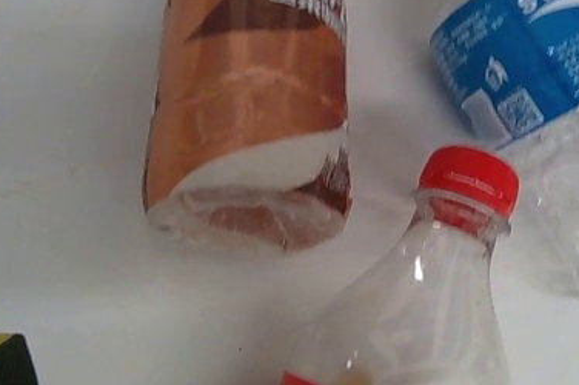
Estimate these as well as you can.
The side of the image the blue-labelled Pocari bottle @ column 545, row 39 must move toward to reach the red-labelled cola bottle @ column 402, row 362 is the left.
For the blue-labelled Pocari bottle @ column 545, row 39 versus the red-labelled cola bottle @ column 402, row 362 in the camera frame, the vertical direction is up.
